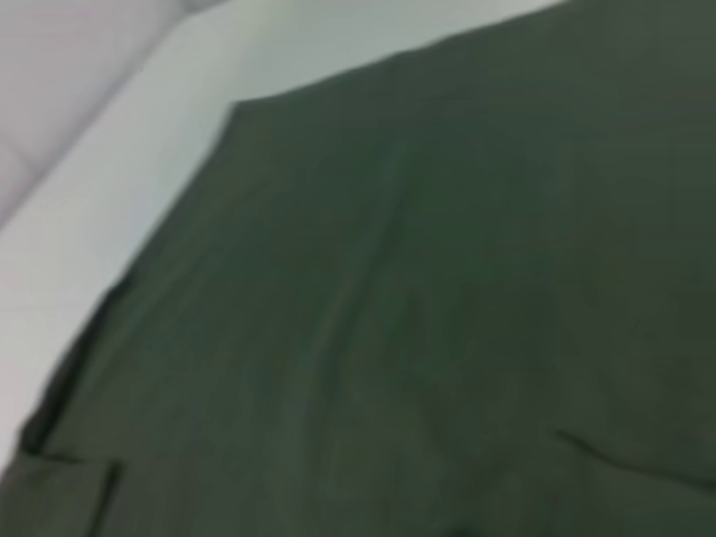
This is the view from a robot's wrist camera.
[request] Which one is farther, camera-wise: the spot at pixel (301, 521) or the spot at pixel (469, 152)? Answer in a sentence.
[reply] Given the spot at pixel (301, 521) and the spot at pixel (469, 152), the farther one from the lens is the spot at pixel (469, 152).
[request] Say how far the spot at pixel (78, 425) is from the spot at pixel (203, 232). Answer in a sentence.
[reply] The spot at pixel (203, 232) lies at a distance from the spot at pixel (78, 425) of about 0.181 m.
[request] What's the depth to the spot at pixel (78, 425)? Answer in a sentence.
[reply] The spot at pixel (78, 425) lies at roughly 0.451 m from the camera.
[request] which is nearer, the spot at pixel (471, 337) or the spot at pixel (203, 232)
Answer in a sentence.
[reply] Looking at the spot at pixel (471, 337) and the spot at pixel (203, 232), the camera sits closer to the spot at pixel (471, 337).
